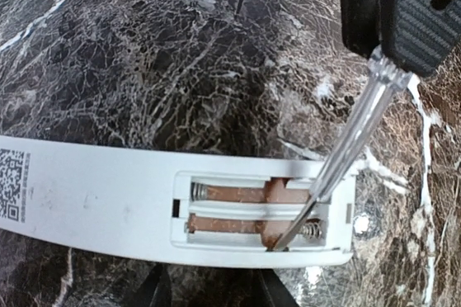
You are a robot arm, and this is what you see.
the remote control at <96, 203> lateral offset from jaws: left by 4 centimeters
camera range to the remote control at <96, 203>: 8 centimeters
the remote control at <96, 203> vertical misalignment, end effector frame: up by 3 centimeters
